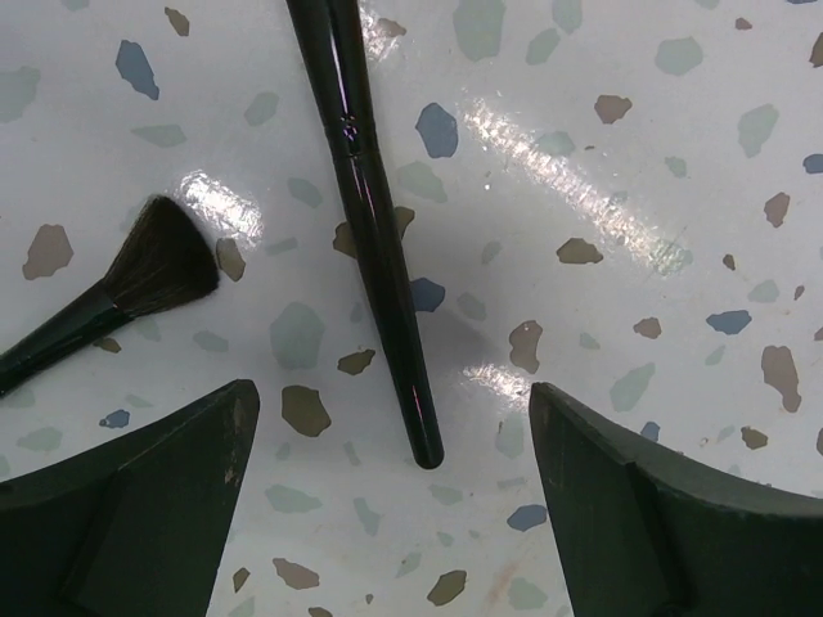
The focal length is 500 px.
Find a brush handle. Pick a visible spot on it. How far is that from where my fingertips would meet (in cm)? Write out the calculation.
Where the fingertips would meet: pixel (391, 395), depth ~ 14.8 cm
Brush handle: pixel (93, 315), depth ~ 15.3 cm
Ahead = object depth - fingertip depth = 15.3 - 14.8 = 0.5 cm
Right of the fingertips ~ -9.3 cm
Down from the fingertips ~ -2.4 cm
Distance = sqrt(ahead**2 + right**2 + down**2) = sqrt(0.5**2 + (-9.3)**2 + (-2.4)**2) = 9.6 cm
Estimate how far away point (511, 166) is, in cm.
15.4
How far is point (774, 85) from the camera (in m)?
0.151
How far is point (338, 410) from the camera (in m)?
0.176
